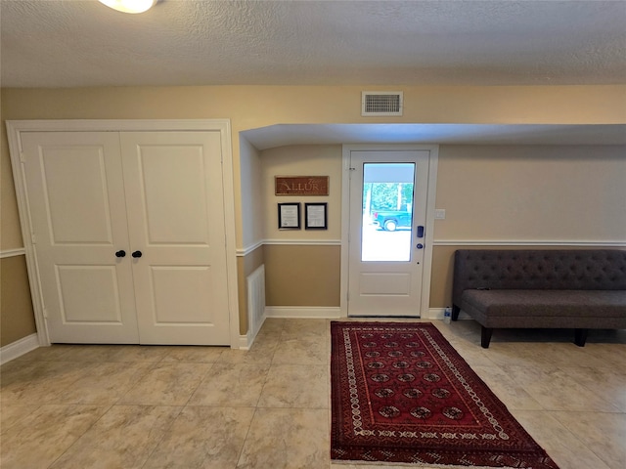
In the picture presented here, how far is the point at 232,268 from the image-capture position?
250 cm

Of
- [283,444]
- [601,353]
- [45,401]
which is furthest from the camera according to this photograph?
[601,353]

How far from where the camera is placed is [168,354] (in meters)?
2.50

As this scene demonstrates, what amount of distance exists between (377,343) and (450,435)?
1079mm

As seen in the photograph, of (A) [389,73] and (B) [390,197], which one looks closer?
(A) [389,73]

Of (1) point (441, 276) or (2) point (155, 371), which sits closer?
(2) point (155, 371)

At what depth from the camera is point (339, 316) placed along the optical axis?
3287 millimetres

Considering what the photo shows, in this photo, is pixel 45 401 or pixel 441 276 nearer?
pixel 45 401

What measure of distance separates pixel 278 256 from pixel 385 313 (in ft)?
4.97

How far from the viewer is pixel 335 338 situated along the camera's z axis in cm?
277

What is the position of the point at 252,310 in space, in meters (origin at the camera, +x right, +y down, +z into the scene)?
(-0.62, 0.78, 2.72)

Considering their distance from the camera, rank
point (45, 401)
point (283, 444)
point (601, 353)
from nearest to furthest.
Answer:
1. point (283, 444)
2. point (45, 401)
3. point (601, 353)

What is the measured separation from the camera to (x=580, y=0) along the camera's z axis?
1.27 metres

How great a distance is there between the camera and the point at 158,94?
2.29 m

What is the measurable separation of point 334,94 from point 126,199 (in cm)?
208

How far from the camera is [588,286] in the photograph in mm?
2908

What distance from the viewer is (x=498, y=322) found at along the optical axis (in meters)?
2.51

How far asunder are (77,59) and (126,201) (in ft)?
3.55

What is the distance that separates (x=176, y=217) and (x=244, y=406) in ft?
5.49

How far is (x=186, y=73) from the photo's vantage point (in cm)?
204

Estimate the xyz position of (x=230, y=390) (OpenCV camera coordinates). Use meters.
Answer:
(-0.63, 1.19, 2.00)

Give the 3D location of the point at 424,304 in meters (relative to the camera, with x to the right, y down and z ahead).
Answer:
(1.38, 0.86, 3.23)

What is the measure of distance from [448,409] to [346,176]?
2.31 metres
